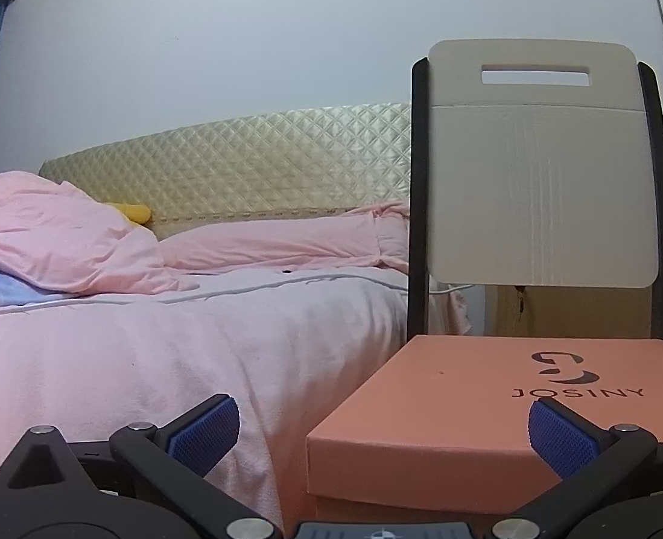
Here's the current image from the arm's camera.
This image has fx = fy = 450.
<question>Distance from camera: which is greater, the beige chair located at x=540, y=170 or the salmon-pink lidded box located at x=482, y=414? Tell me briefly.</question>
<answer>Looks like the beige chair.</answer>
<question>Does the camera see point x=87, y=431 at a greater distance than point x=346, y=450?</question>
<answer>No.</answer>
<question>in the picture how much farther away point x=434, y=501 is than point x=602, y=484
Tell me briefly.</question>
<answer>Something like 12.2 centimetres.</answer>
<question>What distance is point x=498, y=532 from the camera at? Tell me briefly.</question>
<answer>It's 5.6 centimetres away.</answer>
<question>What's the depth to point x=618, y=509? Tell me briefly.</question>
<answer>Depth: 5.4 centimetres.</answer>
